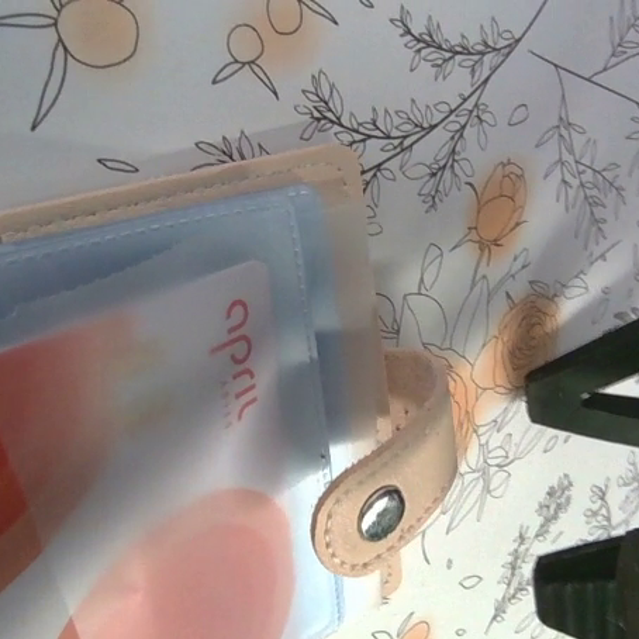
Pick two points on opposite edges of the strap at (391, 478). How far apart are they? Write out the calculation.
True size ~ 4.2 cm
Opposite edges: (348, 575), (442, 364)
Size in pixels = sqrt((442 - 348)**2 + (575 - 364)**2) = 231 px
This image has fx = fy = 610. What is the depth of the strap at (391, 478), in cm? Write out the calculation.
Distance from the camera = focal length * true size / size in pixels = 610 * 4.2 / 231 = 11.1 cm
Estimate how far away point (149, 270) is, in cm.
8.1
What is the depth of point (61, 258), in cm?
7.6
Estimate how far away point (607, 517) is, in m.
0.222
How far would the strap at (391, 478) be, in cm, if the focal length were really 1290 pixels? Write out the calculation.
Distance from the camera = focal length * true size / size in pixels = 1290 * 4.2 / 231 = 23.5 cm
